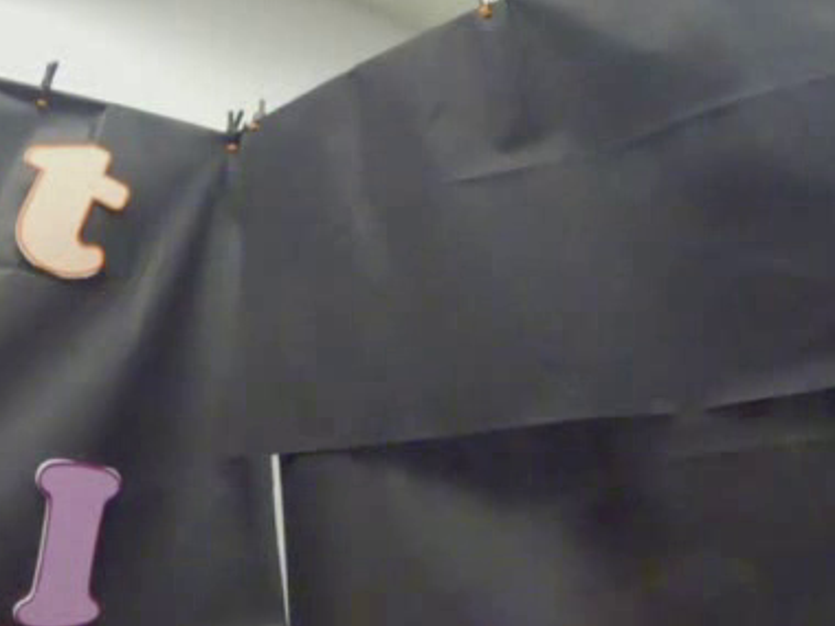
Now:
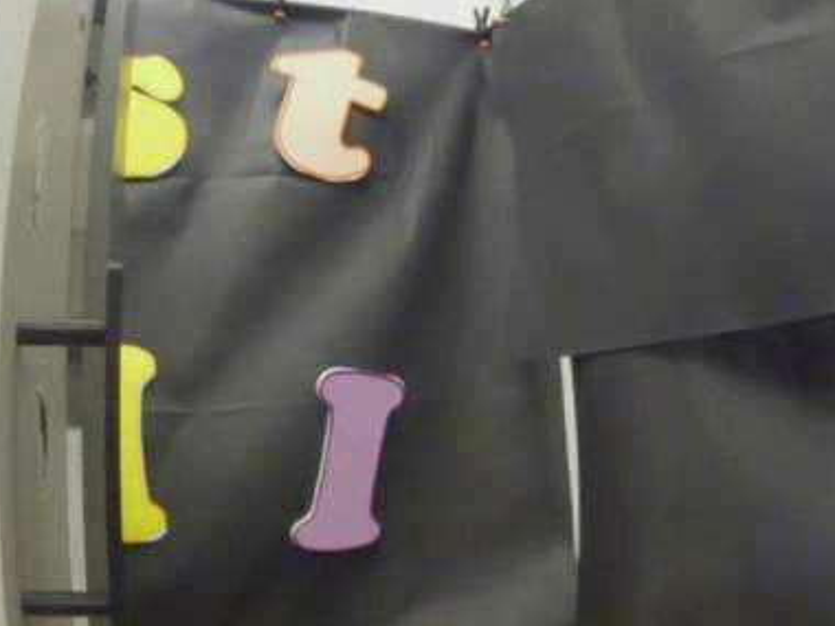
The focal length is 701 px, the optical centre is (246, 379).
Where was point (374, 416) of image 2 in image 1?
[91, 505]
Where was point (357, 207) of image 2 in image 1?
[87, 304]
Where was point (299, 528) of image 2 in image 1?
[21, 607]
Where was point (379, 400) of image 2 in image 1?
[95, 491]
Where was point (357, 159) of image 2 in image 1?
[91, 257]
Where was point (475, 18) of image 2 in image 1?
[228, 121]
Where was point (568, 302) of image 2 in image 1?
[278, 404]
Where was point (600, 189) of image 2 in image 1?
[318, 299]
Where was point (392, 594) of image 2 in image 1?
out of view
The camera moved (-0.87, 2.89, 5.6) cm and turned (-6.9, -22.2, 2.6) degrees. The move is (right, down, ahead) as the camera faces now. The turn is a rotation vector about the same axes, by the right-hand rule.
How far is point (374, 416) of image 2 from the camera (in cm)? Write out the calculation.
Same point in image 1: (91, 505)
Lens distortion: too large to triangulate
Depth ≈ 110.0 cm
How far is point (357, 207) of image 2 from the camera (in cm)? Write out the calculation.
Same point in image 1: (87, 304)
Lens distortion: too large to triangulate
Depth ≈ 112.3 cm
